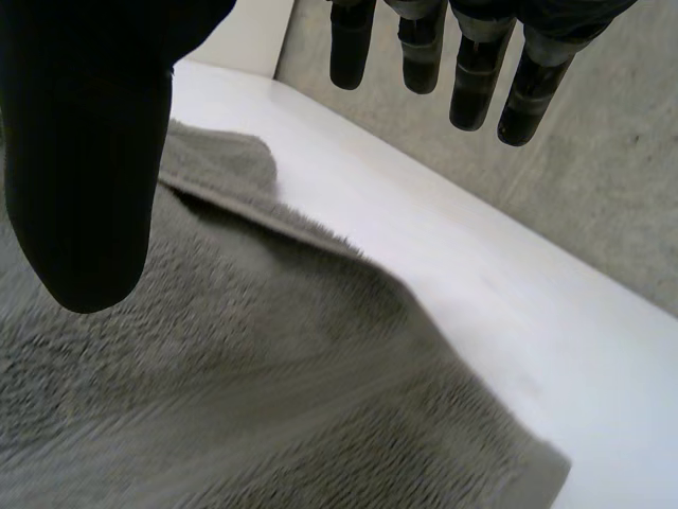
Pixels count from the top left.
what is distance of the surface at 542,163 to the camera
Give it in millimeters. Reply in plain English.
Looking through the camera, the surface at 542,163 is about 550 mm away.
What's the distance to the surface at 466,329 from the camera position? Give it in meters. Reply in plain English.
Looking through the camera, the surface at 466,329 is about 0.268 m away.
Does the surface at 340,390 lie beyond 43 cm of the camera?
no
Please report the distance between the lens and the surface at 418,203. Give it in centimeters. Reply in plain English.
The distance from the camera to the surface at 418,203 is 47.5 cm.
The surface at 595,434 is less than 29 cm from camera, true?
yes
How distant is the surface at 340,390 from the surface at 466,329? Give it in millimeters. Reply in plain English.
The straight-line distance between the surface at 466,329 and the surface at 340,390 is 124 mm.
